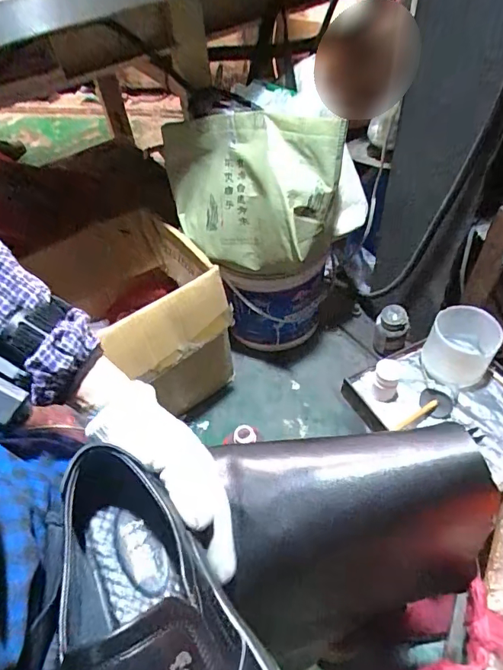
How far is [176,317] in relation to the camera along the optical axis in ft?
2.431

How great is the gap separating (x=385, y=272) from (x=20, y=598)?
0.911 metres

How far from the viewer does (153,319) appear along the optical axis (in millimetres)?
712

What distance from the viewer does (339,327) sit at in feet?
3.479

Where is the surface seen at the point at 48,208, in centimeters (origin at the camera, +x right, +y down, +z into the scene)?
(-45.0, -28.0, 101.7)

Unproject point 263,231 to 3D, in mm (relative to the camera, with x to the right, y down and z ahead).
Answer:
(19, -170, 753)

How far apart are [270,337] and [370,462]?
0.643 m

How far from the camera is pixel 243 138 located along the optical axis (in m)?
0.721

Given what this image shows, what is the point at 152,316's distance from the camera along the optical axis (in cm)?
70.8

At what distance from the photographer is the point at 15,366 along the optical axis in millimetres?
366

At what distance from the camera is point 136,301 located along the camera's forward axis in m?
1.031

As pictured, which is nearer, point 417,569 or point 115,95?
point 417,569

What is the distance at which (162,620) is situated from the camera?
0.233 metres

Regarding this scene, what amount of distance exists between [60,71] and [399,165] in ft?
1.922

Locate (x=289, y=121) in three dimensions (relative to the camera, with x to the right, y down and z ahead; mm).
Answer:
(54, -304, 653)

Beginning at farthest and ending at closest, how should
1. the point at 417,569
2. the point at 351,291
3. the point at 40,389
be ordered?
the point at 351,291
the point at 417,569
the point at 40,389

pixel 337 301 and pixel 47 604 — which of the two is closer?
pixel 47 604

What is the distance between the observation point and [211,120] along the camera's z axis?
28.59 inches

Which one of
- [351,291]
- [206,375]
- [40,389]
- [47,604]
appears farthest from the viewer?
[351,291]

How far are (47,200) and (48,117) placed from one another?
1.528 meters

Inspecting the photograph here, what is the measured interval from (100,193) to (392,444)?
0.892m

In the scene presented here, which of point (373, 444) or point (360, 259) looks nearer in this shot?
point (373, 444)

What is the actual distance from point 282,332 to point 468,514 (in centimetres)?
64.1
